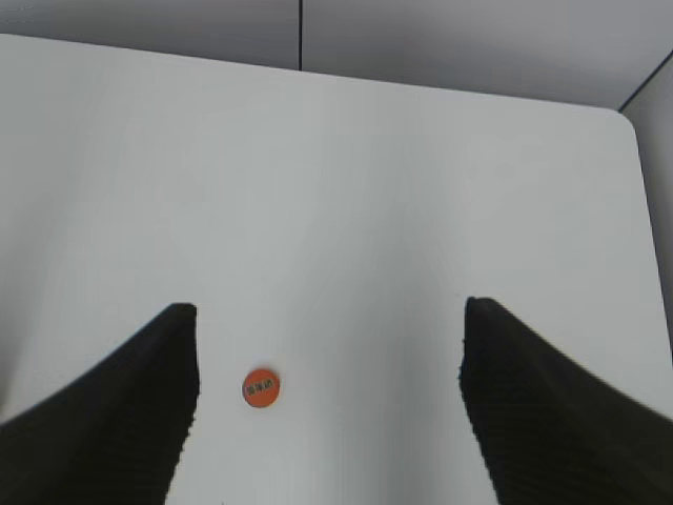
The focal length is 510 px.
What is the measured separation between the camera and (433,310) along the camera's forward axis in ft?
1.470

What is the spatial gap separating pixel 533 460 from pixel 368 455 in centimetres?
34.6

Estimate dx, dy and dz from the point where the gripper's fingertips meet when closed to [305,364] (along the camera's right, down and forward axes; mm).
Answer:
(-26, 82, 304)

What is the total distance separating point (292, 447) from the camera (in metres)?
0.402

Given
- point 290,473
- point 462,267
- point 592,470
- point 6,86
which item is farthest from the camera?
point 6,86

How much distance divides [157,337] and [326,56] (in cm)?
57.3

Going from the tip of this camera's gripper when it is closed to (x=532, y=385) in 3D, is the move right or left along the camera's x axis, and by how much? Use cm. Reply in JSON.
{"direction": "right", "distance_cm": 3.3}

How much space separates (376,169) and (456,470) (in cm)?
26.8

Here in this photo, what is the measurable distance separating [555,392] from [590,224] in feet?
1.495

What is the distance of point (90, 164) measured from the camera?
480mm

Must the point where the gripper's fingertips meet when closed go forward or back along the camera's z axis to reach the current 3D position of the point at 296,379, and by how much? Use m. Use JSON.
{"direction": "forward", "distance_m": 0.299}

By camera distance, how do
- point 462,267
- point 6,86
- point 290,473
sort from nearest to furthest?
point 290,473 → point 462,267 → point 6,86

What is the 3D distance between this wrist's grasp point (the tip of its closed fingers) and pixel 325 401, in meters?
0.314

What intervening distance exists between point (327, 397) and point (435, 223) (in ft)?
0.601

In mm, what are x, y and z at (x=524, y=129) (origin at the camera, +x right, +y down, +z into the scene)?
(187, -104, 523)

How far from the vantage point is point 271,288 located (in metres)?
0.447

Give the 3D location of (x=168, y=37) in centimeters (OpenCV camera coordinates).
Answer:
(-19.4, -22.3, 59.2)

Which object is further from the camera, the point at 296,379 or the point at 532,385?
the point at 296,379

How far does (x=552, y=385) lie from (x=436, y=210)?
408 mm

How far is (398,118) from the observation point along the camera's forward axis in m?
0.519

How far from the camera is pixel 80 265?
0.445 metres

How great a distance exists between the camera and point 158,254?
0.452 meters

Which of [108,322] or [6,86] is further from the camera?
[6,86]

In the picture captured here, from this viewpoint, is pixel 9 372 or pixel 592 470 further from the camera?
pixel 9 372

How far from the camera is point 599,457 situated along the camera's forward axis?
0.213ft

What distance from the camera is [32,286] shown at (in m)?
0.435

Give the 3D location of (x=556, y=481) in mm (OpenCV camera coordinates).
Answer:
(32, 37, 77)
